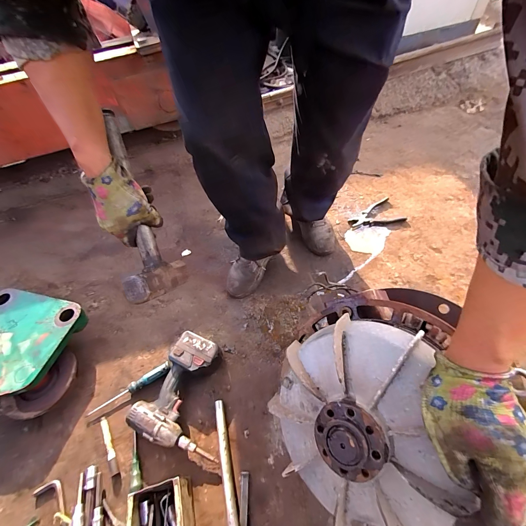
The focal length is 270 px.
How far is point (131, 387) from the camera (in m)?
0.701
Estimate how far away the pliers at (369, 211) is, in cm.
101.9
